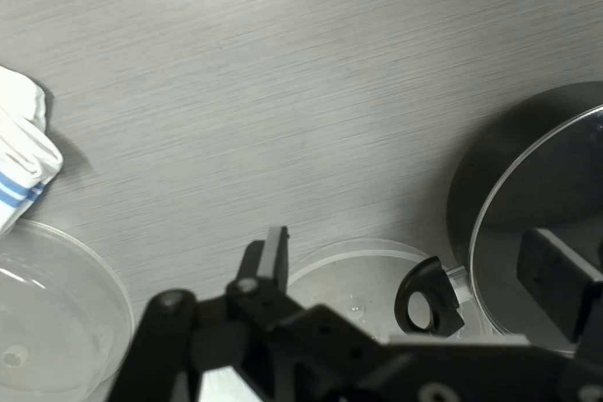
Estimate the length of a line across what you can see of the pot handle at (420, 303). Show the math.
Real span ≈ 5.6 cm
Edges: (394, 313), (454, 291)
Span in the image = √((454 − 394)² + (313 − 291)²) = 64 px
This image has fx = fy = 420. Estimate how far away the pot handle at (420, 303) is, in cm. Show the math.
Distance = focal length × real span ÷ span in the image = 420 × 5.6 ÷ 64 = 36.8 cm
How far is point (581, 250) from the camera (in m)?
0.350
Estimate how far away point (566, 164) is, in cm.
32.5
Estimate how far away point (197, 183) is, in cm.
44.1
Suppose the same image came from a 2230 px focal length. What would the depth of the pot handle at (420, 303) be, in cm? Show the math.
Distance = focal length × real span ÷ span in the image = 2230 × 5.6 ÷ 64 = 195.1 cm
